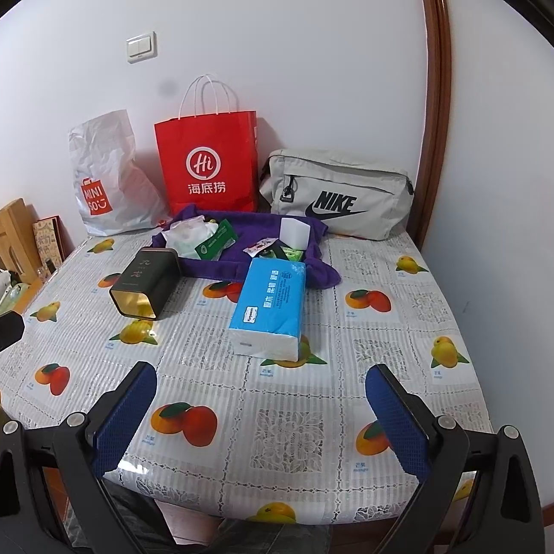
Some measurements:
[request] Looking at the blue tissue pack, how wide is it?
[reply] 8.7 cm
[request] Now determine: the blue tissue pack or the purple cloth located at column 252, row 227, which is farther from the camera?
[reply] the purple cloth
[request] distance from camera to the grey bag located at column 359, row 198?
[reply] 53.9 cm
